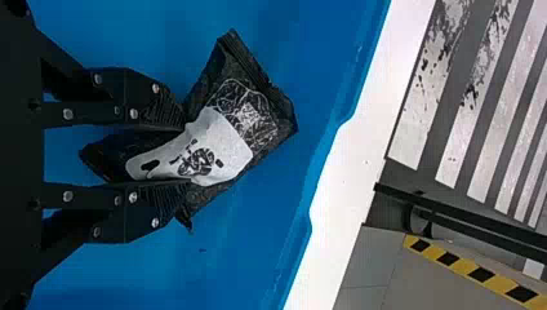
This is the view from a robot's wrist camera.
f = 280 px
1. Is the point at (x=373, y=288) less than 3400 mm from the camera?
Yep.
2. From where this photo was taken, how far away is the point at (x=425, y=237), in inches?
Approx. 90.6 in.
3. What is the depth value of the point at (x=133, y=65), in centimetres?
Approx. 18.8 cm.
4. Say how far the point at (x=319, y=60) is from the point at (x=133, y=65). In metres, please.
Approx. 0.139 m.
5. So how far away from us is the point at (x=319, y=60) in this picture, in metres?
Approx. 0.230 m.
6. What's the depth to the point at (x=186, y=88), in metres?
Approx. 0.213 m.
